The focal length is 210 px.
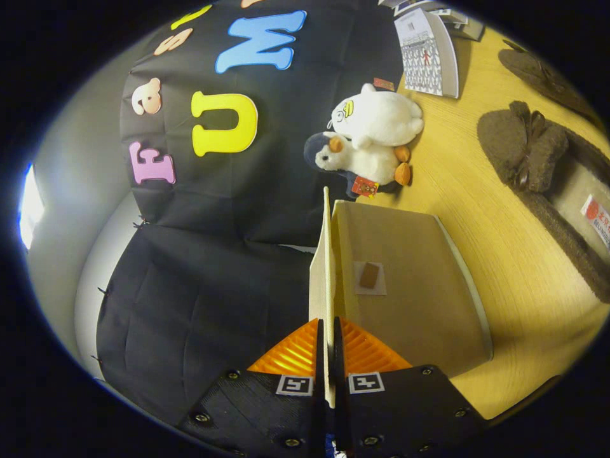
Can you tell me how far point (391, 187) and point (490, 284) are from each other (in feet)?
1.073

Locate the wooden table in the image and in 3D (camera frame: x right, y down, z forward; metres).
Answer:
(486,210), at (0.221, -0.030, 0.185)

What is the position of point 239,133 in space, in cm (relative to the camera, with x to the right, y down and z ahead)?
(-27.6, -44.3, 73.8)

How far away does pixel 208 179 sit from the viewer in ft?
3.002

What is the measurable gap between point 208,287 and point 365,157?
916 millimetres

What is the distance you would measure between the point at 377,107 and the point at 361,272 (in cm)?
35.8

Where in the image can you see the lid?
(324, 267)

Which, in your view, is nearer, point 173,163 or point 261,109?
point 261,109

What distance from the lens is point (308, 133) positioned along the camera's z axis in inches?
27.93

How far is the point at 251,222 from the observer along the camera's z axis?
1074mm

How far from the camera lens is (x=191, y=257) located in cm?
99.7

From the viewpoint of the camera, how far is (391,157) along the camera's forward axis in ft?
1.276

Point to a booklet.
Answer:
(429,54)

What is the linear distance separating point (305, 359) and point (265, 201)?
3.056 ft

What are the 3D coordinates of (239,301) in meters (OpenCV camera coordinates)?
(-0.303, 0.369, 0.867)

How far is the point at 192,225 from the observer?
1.143 m

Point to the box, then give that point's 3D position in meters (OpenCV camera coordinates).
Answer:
(416,292), at (0.110, 0.073, 0.177)

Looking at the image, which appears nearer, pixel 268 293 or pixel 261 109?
pixel 261 109

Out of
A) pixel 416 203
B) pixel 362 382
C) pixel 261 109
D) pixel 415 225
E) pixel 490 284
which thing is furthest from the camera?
pixel 261 109

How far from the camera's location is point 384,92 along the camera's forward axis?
32.5 cm

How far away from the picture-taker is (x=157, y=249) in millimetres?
1012
